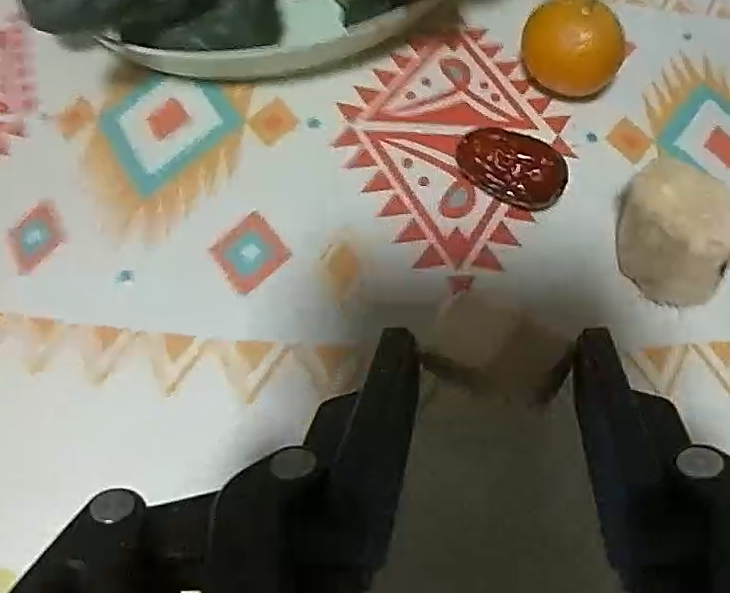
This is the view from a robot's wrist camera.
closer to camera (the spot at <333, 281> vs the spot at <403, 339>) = The spot at <403, 339>.
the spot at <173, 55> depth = 0.169 metres.
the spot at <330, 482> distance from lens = 0.082 metres.
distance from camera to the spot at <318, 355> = 0.155 metres.
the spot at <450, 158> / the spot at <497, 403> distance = 0.074 metres.
